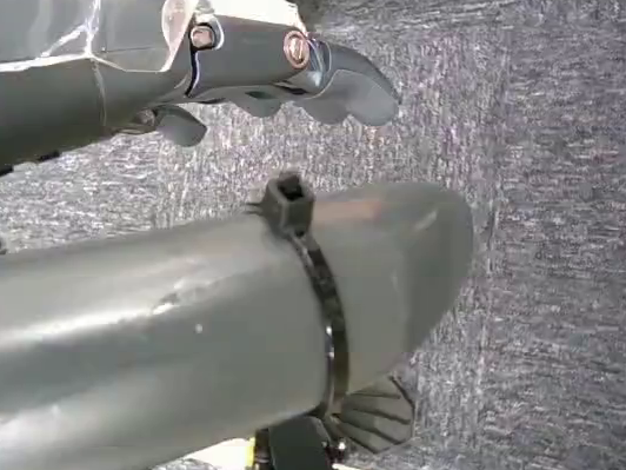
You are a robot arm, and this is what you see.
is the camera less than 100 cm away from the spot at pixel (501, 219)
yes
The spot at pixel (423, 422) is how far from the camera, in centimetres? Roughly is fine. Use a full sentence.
Along the camera's viewing axis, the spot at pixel (423, 422) is 63 cm out.
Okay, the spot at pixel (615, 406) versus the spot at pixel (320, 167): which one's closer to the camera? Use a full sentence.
Between the spot at pixel (320, 167) and the spot at pixel (615, 406), the nearer to the camera turns out to be the spot at pixel (615, 406).
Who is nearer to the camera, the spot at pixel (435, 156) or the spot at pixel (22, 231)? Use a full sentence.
Weighing the spot at pixel (435, 156) against the spot at pixel (22, 231) for camera distance, the nearer is the spot at pixel (435, 156).
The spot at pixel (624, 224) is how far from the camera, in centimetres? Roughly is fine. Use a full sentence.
The camera depth at the spot at pixel (624, 224) is 59 cm.
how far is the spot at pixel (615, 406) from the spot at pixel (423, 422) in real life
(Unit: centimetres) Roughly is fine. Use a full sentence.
The actual distance between the spot at pixel (423, 422) and the spot at pixel (615, 406) is close to 20 cm.
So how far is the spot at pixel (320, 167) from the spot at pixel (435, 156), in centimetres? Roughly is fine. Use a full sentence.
The vector from the spot at pixel (320, 167) to the spot at pixel (435, 156) has a length of 15 cm.
